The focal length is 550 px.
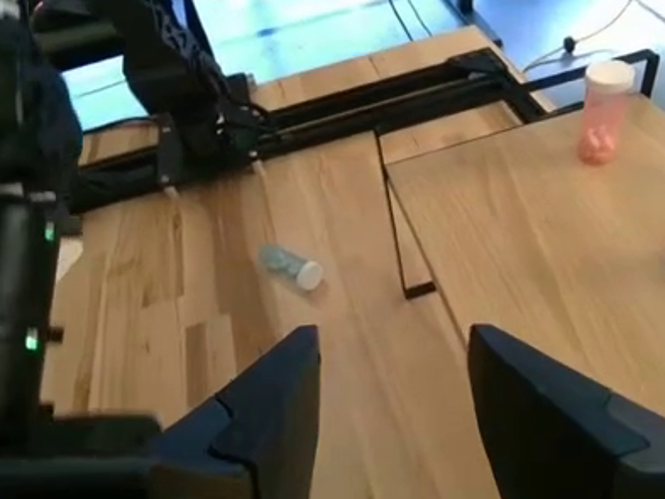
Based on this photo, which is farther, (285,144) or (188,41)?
(285,144)

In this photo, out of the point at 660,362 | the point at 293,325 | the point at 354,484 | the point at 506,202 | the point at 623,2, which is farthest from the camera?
the point at 623,2

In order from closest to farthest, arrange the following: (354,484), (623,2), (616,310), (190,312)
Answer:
1. (616,310)
2. (354,484)
3. (190,312)
4. (623,2)

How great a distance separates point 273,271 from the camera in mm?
540

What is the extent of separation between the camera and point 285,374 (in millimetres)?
82

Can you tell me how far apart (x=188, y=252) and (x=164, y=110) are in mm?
166

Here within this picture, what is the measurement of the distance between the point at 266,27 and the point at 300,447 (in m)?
3.033

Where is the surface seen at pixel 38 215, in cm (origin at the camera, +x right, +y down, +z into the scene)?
(-13.8, -1.6, 26.2)

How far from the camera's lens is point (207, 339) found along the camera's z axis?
1.643 ft

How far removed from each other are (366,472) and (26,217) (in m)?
0.274

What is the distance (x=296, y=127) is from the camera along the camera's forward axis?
679mm

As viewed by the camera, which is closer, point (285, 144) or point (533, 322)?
point (533, 322)

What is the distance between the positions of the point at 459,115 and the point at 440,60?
131mm

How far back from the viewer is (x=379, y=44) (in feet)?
8.238

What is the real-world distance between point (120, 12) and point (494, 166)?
1.251 feet

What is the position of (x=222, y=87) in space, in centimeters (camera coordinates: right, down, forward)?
(-12.8, -19.1, 64.8)

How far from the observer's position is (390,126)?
65.6 centimetres

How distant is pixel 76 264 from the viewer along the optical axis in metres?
0.604

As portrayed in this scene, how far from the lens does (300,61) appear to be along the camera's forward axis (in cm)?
254.4

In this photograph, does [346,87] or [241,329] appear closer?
[241,329]

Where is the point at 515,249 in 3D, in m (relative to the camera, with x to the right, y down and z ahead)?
(0.106, 0.000, 0.314)

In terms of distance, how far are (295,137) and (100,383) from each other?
1.136 ft

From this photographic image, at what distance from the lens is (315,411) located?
0.096 m
